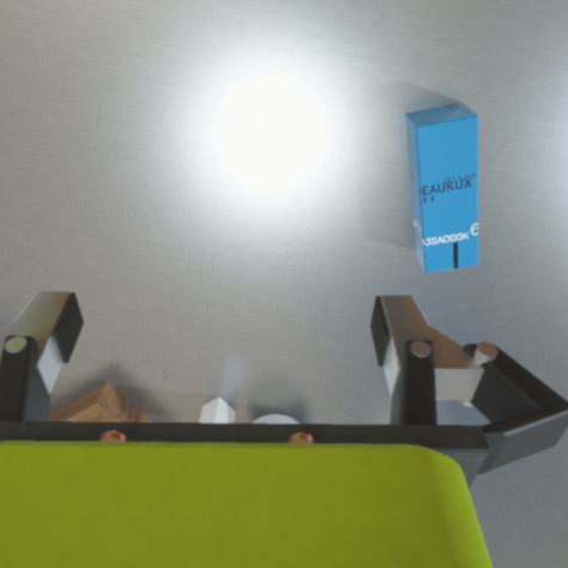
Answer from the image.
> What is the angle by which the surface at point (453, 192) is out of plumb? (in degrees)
90
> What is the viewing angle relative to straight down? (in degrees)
31
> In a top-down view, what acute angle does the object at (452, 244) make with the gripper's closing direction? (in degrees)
77
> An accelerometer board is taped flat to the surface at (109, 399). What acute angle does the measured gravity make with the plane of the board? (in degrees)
0
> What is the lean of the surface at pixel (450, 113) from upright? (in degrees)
0
